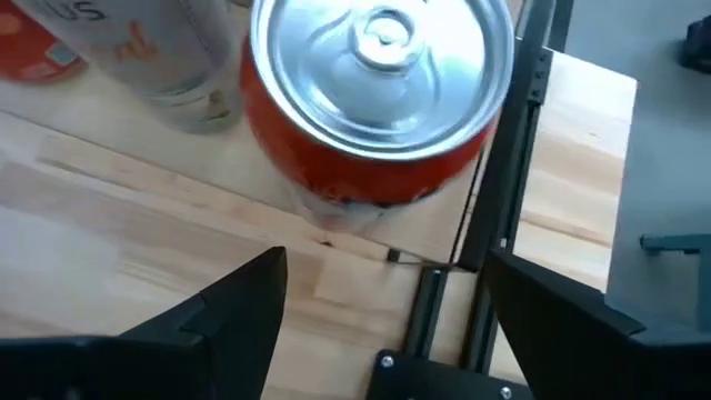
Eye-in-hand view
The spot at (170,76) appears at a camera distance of 13cm.
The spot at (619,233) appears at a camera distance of 137cm.
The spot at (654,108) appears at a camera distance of 148cm.
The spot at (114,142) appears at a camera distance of 18cm.
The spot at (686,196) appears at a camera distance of 143cm.
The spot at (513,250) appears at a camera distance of 35cm.
